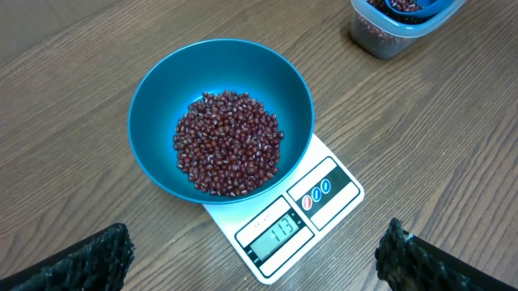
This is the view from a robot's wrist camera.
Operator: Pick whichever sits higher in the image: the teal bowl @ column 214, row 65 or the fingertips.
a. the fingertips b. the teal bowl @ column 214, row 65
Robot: b.
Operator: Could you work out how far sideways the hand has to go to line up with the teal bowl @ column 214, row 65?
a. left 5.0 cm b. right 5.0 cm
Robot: a.
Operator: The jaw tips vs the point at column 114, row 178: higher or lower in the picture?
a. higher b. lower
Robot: b.
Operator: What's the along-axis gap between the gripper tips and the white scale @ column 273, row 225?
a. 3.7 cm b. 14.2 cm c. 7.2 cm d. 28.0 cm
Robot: b.
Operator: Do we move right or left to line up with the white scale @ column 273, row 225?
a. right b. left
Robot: a.
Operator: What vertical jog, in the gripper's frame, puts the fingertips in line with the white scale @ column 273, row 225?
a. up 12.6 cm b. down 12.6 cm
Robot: b.
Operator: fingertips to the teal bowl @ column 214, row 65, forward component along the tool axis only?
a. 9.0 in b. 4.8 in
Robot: a.
